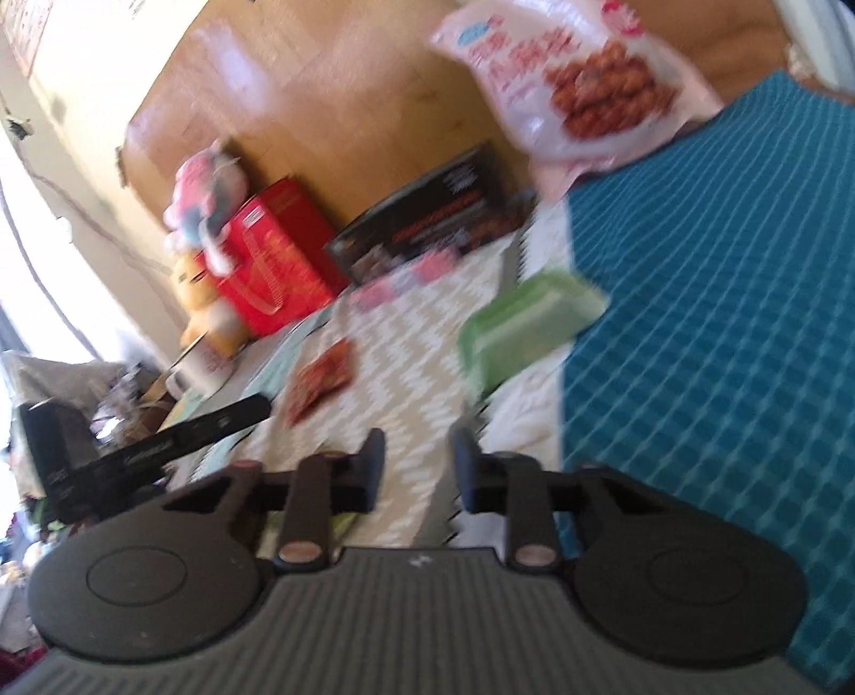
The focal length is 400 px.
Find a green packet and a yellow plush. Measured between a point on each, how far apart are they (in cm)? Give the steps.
Green packet: pixel (527, 326), depth ≈ 19.6 cm
Yellow plush: pixel (206, 310), depth ≈ 65.3 cm
Offset across the image ≈ 44.6 cm
Depth offset = 65.3 - 19.6 = 45.7 cm
Straight-line distance = √(offset across the image² + depth offset²) = √(44.6² + 45.7²) = 63.9 cm
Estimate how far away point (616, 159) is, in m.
0.29
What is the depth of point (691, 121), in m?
0.26
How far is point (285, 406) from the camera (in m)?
0.35
